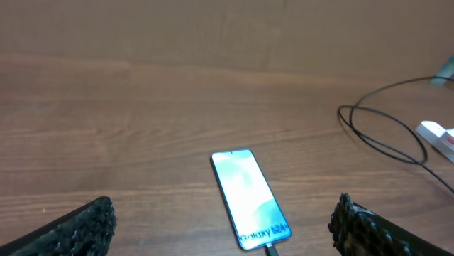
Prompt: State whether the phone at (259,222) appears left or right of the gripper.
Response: right

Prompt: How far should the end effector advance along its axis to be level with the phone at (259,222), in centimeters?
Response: 15 centimeters

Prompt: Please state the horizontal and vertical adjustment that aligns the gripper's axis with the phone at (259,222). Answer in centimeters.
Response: right 4 centimeters, then down 18 centimeters

